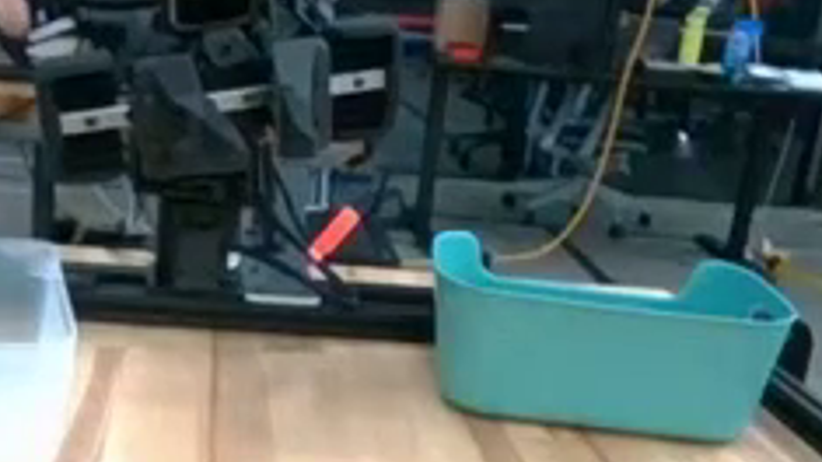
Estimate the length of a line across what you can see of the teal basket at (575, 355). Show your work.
Actual size ≈ 18.4 cm
Edges: (440, 320), (777, 359)
Size in the image = √((777 − 440)² + (359 − 320)²) = 339 px
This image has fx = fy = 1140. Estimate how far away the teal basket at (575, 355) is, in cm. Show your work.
Depth = focal length × actual size / size in the image = 1140 × 18.4 / 339 = 61.9 cm
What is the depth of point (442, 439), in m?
0.623
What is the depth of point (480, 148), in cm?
485.6
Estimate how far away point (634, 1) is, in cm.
404.9
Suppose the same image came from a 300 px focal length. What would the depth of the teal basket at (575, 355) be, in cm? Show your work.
Depth = focal length × actual size / size in the image = 300 × 18.4 / 339 = 16.3 cm
